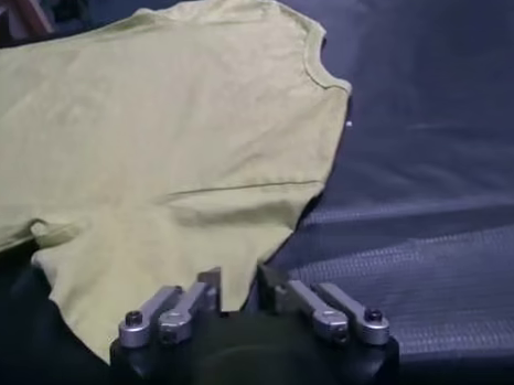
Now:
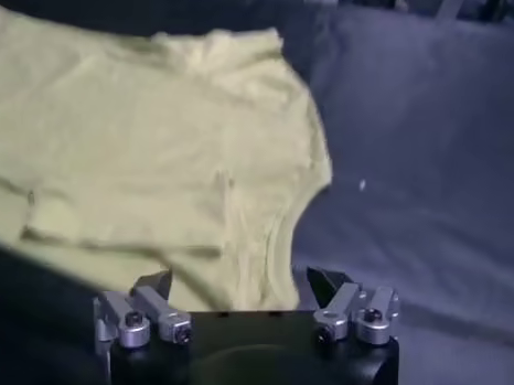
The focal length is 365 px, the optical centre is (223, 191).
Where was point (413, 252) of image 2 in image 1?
[429, 165]
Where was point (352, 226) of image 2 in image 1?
[357, 164]
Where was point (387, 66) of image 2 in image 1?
[326, 22]
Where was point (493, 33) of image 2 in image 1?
out of view
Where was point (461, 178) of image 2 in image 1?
[442, 87]
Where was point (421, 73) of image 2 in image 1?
[360, 17]
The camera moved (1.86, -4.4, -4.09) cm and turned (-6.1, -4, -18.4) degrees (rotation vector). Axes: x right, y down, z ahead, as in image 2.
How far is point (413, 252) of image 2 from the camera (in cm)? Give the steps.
In image 1: (429, 165)
Lens distortion: small
Corrected for the turn = (429, 165) rotated by (6.1, 4, 18.4) degrees = (468, 198)
Parallax in x = 468 - 413 = 55 px
Pixels from centre = 468 - 223 = 245 px
Depth = (focal length * move right - pixels from centre * move ahead) / parallax = (365 * 1.86 - 245 * (-4.09)) / 55 = (678.9 - (-1002.05)) / 55 = 1680.95 / 55 = 30.6 cm
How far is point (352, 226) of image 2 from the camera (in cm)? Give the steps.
In image 1: (357, 164)
Lens distortion: small
Corrected for the turn = (357, 164) rotated by (6.1, 4, 18.4) degrees = (396, 174)
Parallax in y = 174 - 226 = -52 px
Pixels from centre = 174 - 191 = -17 px
Depth = (focal length * move down - pixels from centre * move ahead) / parallax = (365 * (-4.4) - (-17) * (-4.09)) / (-52) = (-1606 - 69.53) / (-52) = -1675.53 / (-52) = 32.2 cm
